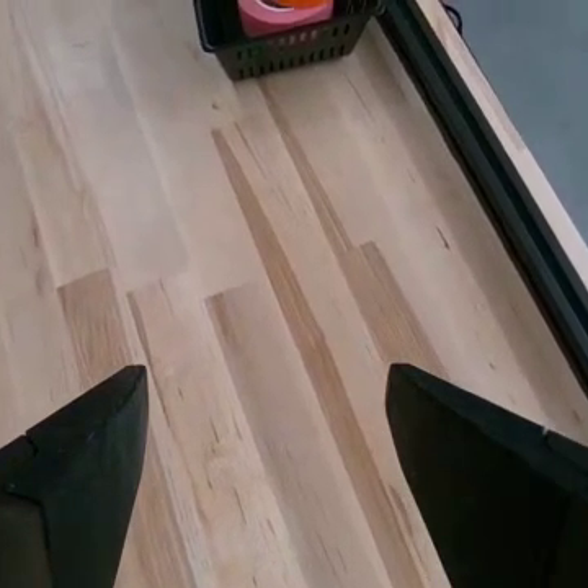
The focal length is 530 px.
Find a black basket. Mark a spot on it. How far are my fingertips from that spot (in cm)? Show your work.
Where the fingertips would meet: pixel (275, 384), depth ≈ 10.9 cm
Black basket: pixel (319, 41), depth ≈ 34.0 cm
Forward = object depth - fingertip depth = 34.0 - 10.9 = 23.1 cm
Right of the fingertips ≈ 5.1 cm
Down from the fingertips ≈ -18.2 cm
Distance = √(forward² + right² + down²) = √(23.1² + 5.1² + (-18.2)²) = 29.8 cm
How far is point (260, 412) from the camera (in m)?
0.32
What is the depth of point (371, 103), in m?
0.36
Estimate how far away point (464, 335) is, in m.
0.31
